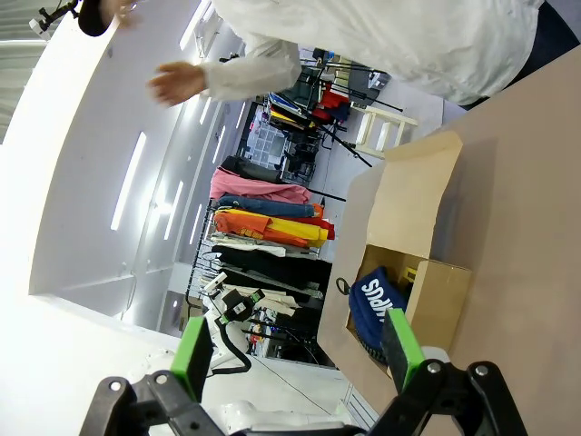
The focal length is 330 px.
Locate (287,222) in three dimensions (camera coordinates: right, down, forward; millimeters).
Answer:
(-26, -15, 2053)

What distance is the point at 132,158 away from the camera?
314.8cm

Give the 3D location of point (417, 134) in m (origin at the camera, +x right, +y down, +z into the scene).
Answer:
(1.031, -0.742, 2.493)

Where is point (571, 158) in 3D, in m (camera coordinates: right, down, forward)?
(0.327, -0.078, 0.277)

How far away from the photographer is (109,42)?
6.329 feet

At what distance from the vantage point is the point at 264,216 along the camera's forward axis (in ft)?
6.682

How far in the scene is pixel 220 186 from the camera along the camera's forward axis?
7.157ft

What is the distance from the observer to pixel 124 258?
3581mm

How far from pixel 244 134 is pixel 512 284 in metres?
5.485

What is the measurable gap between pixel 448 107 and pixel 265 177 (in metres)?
1.423

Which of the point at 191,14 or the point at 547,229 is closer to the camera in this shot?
the point at 547,229

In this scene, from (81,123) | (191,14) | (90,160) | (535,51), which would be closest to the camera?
(535,51)

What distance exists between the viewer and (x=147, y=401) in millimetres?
93

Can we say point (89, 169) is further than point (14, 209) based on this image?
Yes

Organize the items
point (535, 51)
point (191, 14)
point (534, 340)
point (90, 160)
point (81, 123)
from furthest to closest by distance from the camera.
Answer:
1. point (191, 14)
2. point (90, 160)
3. point (81, 123)
4. point (535, 51)
5. point (534, 340)

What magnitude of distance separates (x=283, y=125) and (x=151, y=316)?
389.4cm

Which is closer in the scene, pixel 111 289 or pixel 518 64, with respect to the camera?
pixel 518 64

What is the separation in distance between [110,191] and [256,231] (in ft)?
5.670

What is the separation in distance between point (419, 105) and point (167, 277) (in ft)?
17.133

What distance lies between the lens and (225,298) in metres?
0.904

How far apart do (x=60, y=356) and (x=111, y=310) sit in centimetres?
182.6

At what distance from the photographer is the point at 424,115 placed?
2.460 meters

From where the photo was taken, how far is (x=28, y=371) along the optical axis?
5.194ft
